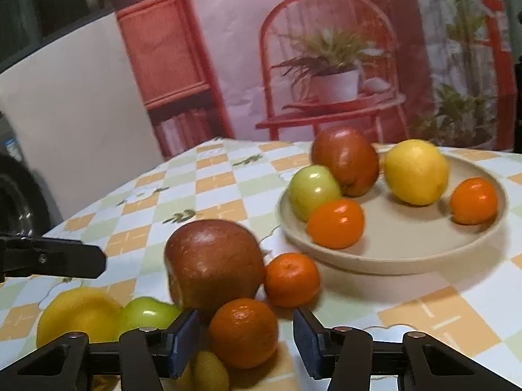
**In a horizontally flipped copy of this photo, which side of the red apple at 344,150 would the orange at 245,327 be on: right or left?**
right

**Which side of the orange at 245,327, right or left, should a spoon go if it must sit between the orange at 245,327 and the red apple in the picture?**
right

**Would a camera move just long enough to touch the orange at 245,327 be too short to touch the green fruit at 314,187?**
yes

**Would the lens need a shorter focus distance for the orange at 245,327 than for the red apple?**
yes

